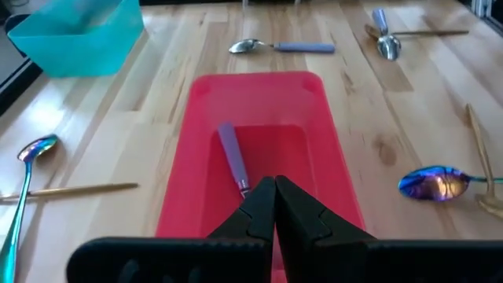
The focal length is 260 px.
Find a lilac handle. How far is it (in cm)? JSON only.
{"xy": [284, 46], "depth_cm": 40.4}
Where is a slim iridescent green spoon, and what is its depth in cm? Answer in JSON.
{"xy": [42, 145], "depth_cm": 27.9}
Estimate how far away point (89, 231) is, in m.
0.227
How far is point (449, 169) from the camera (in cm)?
23.0
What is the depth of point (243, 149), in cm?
27.8
